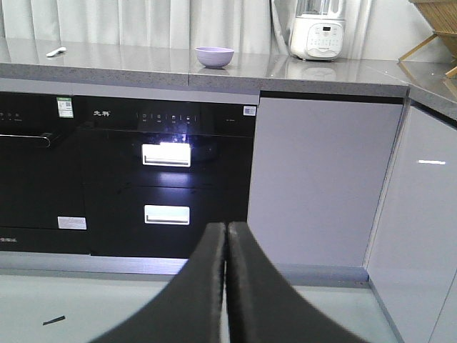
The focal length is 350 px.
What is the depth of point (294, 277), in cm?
143.2
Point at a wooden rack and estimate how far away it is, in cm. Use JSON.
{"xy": [438, 12], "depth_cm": 141.6}
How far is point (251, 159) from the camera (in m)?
1.208
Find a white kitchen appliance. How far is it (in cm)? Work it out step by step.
Pixel: (318, 31)
Endpoints: (292, 28), (343, 30)
Apparent size = sqrt((343 - 292)**2 + (30 - 28)**2) = 51 px
True size ~ 20.1 cm
Distance from the camera = focal length * true size / apparent size = 350 * 20.1 / 51 = 137.9 cm
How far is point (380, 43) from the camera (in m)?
1.652
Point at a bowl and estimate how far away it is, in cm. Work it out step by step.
Pixel: (211, 56)
Endpoints: (197, 57), (231, 57)
Apparent size = 231 - 197 = 34 px
True size ~ 11.8 cm
Distance from the camera = focal length * true size / apparent size = 350 * 11.8 / 34 = 121.5 cm
